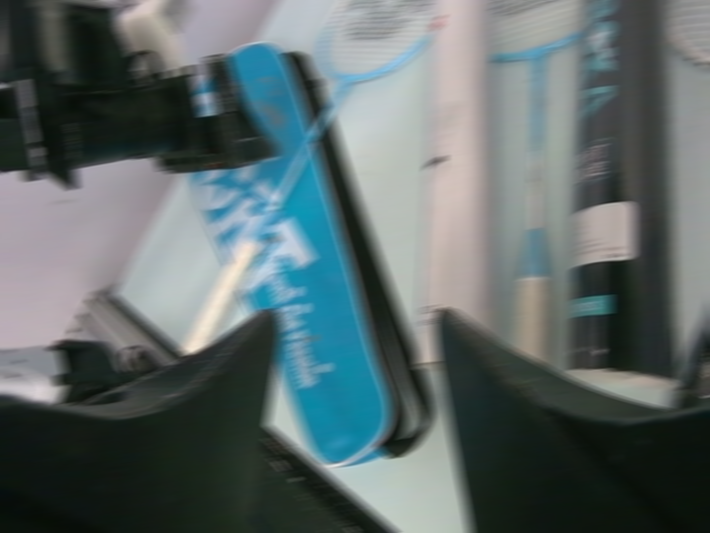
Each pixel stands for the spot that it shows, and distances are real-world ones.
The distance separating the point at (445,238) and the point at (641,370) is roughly 7 inches.
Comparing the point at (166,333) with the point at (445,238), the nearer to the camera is the point at (445,238).
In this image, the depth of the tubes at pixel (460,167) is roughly 15 inches.
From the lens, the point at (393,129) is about 21 inches away.
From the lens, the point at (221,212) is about 25 inches away.
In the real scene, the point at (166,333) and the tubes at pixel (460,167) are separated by 19 inches, point to point.
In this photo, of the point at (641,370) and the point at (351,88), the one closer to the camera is the point at (641,370).
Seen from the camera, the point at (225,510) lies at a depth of 4 inches.
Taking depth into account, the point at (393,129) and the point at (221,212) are 11 inches apart.
